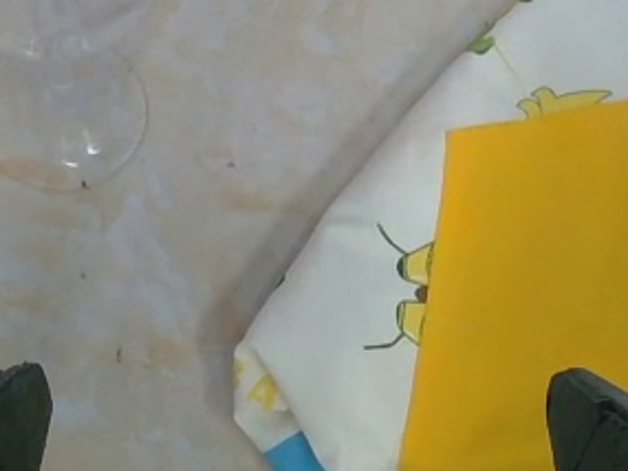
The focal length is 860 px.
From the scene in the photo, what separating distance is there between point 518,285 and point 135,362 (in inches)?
6.00

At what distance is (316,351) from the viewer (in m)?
0.31

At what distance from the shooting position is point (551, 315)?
336 mm

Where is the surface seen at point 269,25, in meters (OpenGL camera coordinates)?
(-0.020, 0.093, -0.386)

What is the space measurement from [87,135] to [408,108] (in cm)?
14.1

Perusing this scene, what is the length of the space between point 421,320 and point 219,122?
12.1 cm

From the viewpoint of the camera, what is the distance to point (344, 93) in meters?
0.39

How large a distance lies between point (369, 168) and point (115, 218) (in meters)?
0.10

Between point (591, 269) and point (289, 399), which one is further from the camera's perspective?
point (591, 269)

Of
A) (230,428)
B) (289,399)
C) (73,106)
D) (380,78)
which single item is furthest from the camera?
(380,78)

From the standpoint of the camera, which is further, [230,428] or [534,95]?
[534,95]

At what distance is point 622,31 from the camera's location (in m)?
0.37

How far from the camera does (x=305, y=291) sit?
0.32 m

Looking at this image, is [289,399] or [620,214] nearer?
[289,399]

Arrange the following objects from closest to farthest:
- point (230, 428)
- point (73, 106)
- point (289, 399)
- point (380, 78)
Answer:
point (289, 399) < point (230, 428) < point (73, 106) < point (380, 78)

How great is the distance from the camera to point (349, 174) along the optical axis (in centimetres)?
37.5

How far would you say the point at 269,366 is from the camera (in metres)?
0.31

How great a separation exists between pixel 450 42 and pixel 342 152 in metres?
0.08

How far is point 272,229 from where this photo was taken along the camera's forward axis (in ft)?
1.18

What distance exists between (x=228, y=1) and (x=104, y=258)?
12.9 centimetres

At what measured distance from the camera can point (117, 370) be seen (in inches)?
12.99

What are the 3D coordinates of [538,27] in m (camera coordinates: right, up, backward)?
(0.095, 0.088, -0.372)

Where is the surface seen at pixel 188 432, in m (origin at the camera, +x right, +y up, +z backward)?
(-0.049, -0.077, -0.329)
